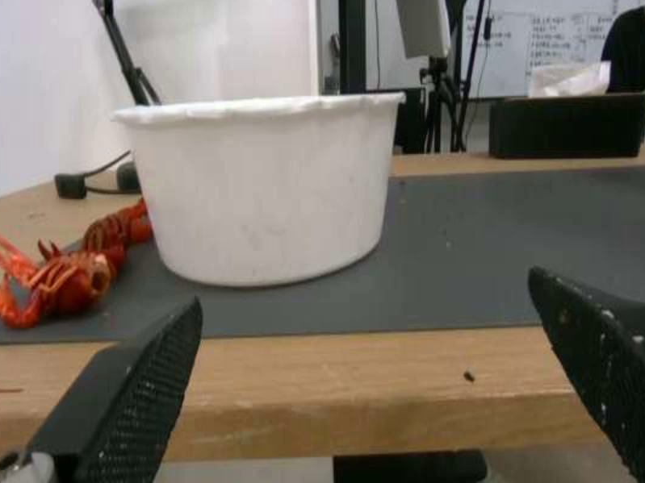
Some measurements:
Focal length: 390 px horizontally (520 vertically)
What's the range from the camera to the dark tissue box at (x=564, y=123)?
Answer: 25.7in.
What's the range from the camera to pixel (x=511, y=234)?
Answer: 13.0in.
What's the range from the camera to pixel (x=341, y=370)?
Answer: 7.3in.
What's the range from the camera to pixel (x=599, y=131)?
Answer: 25.3in.
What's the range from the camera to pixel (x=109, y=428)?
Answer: 2.8in.
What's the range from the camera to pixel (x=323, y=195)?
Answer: 9.9in.
